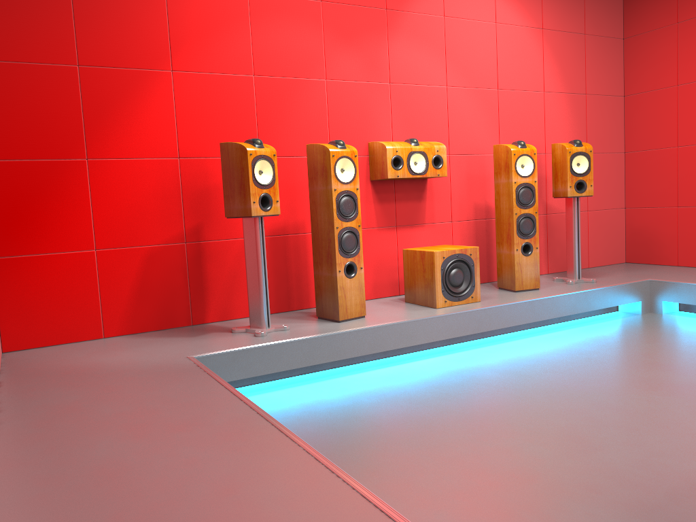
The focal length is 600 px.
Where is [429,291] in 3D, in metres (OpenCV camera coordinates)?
(0.52, 0.19, 3.80)

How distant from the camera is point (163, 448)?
1.77m

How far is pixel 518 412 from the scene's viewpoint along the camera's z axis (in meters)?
2.59

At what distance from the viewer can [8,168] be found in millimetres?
3122

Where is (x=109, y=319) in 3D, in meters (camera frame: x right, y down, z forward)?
(-1.35, 0.33, 3.41)

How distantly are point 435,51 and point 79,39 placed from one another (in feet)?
7.84

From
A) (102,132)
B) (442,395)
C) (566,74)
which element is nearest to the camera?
(442,395)

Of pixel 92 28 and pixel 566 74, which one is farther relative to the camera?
pixel 566 74

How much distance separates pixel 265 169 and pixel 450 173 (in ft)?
5.76

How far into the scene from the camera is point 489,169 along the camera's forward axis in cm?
469

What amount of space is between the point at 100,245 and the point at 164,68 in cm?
108

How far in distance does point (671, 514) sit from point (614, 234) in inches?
162

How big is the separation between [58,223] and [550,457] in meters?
2.69

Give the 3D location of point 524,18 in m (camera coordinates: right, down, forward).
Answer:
(1.40, -1.92, 4.77)

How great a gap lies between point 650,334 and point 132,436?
3.26 m

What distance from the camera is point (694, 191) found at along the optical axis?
16.1 feet

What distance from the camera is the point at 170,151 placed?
3.51 m

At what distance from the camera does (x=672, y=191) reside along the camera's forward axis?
509 cm

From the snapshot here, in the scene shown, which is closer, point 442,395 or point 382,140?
point 442,395

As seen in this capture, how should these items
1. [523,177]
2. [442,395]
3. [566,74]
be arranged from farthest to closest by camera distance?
[566,74]
[523,177]
[442,395]

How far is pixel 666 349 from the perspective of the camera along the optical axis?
3.47m

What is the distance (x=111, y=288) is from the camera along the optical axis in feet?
11.2

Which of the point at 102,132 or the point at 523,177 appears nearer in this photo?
the point at 102,132
